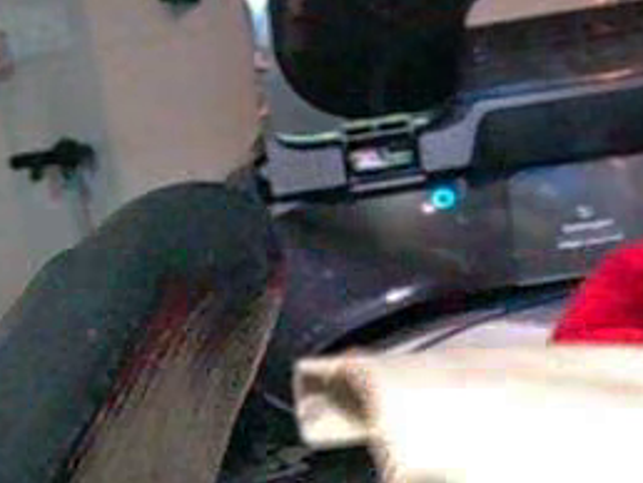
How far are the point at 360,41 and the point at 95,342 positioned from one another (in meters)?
0.602

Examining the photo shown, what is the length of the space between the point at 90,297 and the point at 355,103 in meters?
0.606

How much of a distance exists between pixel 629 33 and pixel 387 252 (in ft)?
0.704

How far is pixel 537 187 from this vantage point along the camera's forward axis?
0.659m

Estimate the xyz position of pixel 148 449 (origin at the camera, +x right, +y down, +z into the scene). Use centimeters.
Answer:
(-1.2, 1.5, 7.8)

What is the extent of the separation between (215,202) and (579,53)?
589mm

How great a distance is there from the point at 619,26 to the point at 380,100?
0.170m

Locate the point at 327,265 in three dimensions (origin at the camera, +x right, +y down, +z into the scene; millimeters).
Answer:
(5, 14, 632)

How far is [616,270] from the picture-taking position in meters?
0.291

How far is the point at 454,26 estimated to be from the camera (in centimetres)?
64.1

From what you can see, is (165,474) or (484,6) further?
(484,6)

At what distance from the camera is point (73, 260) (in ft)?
0.277

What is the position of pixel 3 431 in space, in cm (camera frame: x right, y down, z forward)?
(-1.9, 1.1, 6.8)

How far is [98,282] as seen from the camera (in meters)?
0.080

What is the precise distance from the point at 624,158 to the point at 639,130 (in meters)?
0.021

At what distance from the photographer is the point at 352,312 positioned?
611 millimetres

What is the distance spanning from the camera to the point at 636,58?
63.6 centimetres

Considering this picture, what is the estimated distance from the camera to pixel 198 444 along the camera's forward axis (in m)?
0.090

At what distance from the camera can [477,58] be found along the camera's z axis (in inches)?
26.33

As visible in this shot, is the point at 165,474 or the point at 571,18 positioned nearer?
the point at 165,474
